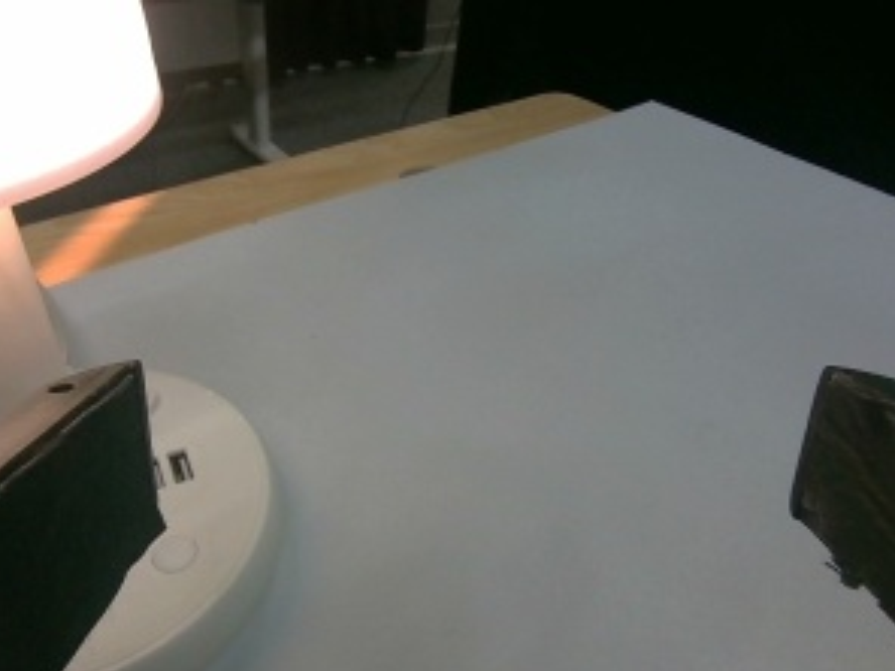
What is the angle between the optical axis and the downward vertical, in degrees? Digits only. 51
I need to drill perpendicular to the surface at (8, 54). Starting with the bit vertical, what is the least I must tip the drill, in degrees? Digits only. 75
